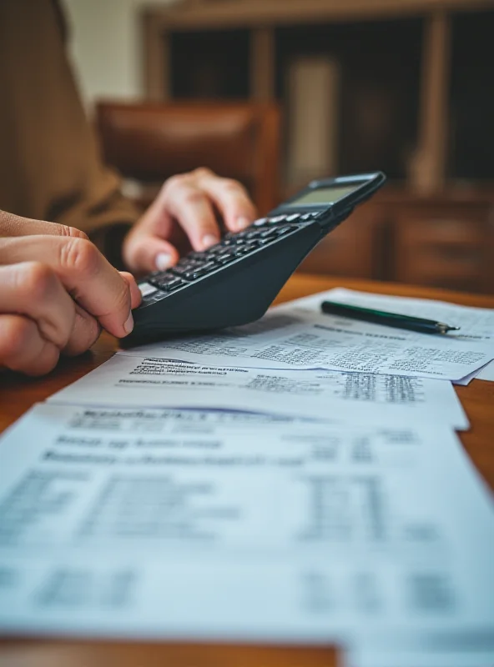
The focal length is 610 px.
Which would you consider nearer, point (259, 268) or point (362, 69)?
point (259, 268)

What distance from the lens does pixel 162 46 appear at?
85.5 inches

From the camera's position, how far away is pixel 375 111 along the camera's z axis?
209cm

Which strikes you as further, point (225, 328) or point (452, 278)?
point (452, 278)

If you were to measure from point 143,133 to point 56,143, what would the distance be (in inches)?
14.5

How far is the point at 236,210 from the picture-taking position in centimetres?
57

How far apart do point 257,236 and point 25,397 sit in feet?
0.65

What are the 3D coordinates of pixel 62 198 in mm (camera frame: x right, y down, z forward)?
(-243, -177, 800)

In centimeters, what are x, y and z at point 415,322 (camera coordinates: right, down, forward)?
(12, -1, 42)

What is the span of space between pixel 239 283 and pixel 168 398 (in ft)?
0.44

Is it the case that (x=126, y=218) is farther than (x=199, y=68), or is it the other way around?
(x=199, y=68)

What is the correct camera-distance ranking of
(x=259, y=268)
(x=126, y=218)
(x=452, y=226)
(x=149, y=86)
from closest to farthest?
(x=259, y=268) < (x=126, y=218) < (x=452, y=226) < (x=149, y=86)

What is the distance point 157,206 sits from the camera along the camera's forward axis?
2.13 ft

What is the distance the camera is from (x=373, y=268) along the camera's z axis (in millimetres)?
1908

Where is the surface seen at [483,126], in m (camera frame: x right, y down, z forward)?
(0.77, -0.67, 1.98)

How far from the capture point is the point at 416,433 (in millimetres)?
238

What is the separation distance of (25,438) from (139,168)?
103 cm

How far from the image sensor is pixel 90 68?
2379 millimetres

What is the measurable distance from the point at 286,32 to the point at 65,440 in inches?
85.5

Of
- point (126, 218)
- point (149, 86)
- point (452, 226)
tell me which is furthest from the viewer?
point (149, 86)

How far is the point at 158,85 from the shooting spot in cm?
219

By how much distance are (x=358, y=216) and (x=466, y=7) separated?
70 centimetres

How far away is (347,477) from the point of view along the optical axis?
0.66 feet
